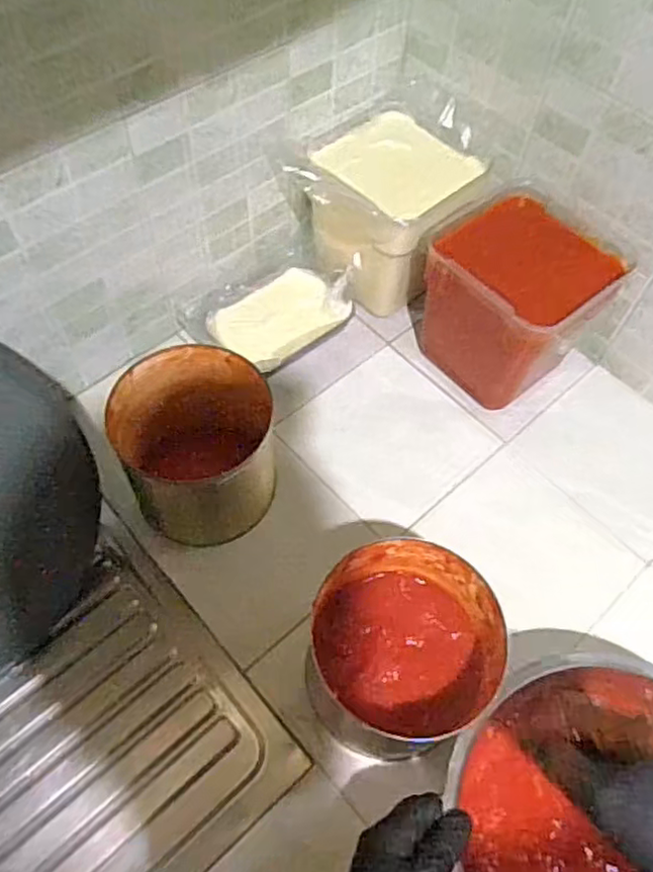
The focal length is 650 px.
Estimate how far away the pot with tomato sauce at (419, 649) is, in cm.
58.5
